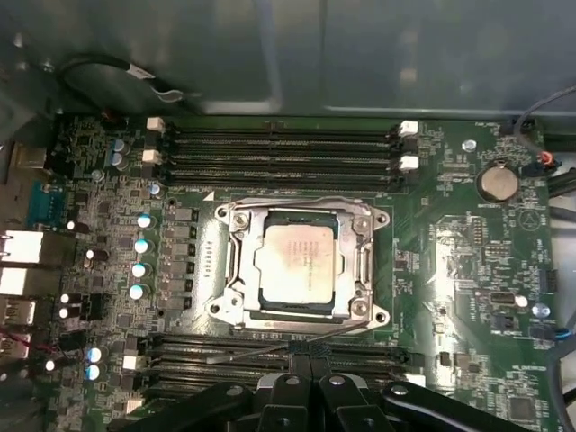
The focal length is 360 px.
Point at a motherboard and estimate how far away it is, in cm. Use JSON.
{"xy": [235, 236], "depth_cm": 21.1}
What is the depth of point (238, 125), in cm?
22.7
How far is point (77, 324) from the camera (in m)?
0.21
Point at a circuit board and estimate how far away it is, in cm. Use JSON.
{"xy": [463, 258], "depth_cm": 20.4}
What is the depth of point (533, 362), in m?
0.19
